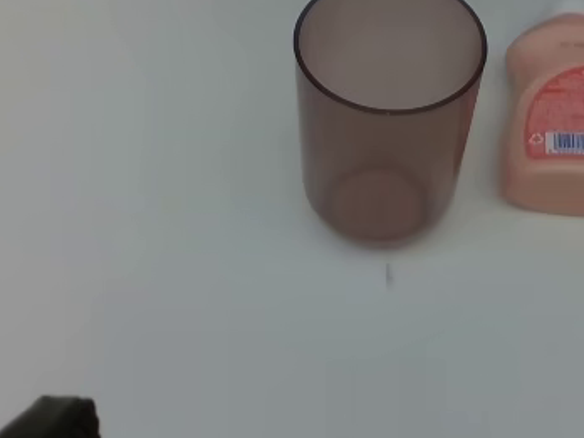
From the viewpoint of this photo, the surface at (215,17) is 498 millimeters away.
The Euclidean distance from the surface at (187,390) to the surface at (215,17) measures 196 millimeters.
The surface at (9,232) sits 429 millimeters from the camera.
